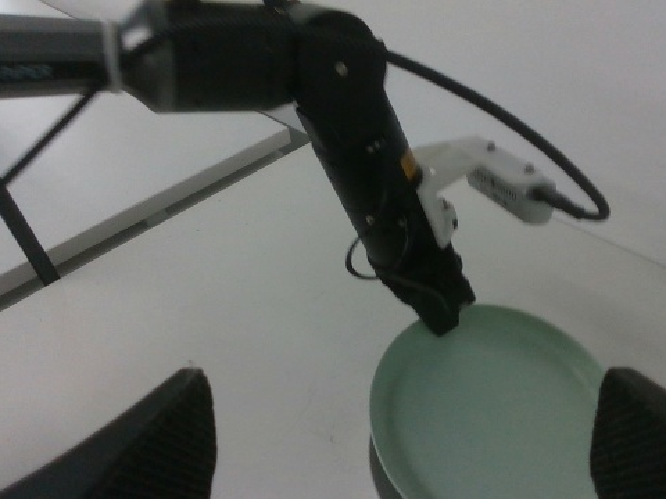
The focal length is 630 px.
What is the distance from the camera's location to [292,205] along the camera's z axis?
74.9cm

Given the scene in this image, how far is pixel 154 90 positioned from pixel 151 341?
0.360 m

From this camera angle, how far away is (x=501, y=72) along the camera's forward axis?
2.129ft

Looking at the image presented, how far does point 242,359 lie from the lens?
0.584 meters

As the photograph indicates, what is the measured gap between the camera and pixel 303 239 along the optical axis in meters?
0.699

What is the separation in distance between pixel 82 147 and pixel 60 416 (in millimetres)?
467

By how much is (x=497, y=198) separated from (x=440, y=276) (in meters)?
0.065

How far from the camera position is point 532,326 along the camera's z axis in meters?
0.499

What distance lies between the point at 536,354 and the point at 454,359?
6.6 centimetres

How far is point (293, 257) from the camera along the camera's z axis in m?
0.679

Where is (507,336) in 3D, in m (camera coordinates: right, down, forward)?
(0.141, 0.070, 0.501)

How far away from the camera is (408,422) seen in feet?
1.543

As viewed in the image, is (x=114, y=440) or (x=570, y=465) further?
(x=570, y=465)

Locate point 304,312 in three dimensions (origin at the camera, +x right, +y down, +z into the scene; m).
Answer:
(-0.028, 0.062, 0.618)

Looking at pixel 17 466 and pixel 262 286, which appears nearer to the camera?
pixel 17 466

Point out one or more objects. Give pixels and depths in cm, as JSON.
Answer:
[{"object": "green bowl", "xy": [497, 395], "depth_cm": 47.4}, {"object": "dark frame leg", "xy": [21, 233], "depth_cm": 61.9}]

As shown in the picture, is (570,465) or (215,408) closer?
(570,465)

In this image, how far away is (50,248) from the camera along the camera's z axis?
746mm
